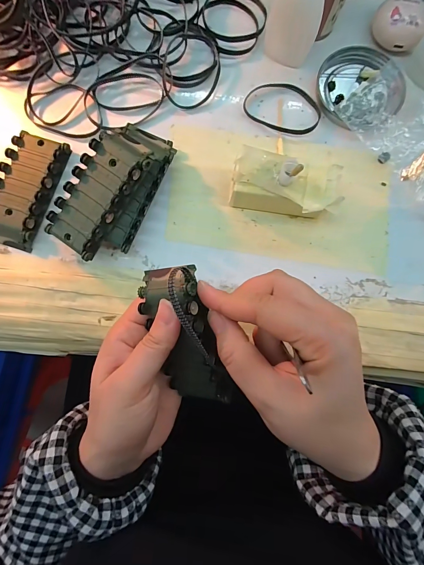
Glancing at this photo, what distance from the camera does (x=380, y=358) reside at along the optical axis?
0.249m

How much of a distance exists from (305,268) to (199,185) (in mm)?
118

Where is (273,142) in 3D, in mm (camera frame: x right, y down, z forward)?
(56, -127, 273)

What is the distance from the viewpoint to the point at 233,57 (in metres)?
0.287

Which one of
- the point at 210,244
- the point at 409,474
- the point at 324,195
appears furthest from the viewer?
the point at 210,244

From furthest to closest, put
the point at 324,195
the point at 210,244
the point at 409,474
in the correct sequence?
the point at 210,244 → the point at 324,195 → the point at 409,474

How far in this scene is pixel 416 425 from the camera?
18.4cm

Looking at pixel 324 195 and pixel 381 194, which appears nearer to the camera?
pixel 324 195

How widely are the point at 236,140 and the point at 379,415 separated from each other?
250 mm

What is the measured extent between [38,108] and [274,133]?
21.6cm

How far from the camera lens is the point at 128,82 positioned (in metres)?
0.280

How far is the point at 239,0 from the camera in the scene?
0.289 meters

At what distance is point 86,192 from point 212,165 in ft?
0.362

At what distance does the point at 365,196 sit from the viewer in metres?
0.269

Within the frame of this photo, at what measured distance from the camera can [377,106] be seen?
10.71 inches

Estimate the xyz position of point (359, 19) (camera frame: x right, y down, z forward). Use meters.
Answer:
(0.145, -0.259, 0.297)

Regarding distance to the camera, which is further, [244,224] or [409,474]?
[244,224]

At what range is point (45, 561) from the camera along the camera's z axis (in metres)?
0.222

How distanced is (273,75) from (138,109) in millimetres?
131

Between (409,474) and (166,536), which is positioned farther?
(166,536)

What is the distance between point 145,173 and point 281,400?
0.604ft

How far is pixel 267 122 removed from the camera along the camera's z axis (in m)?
0.276

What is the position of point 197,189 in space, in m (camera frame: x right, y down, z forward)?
(-0.013, -0.082, 0.266)
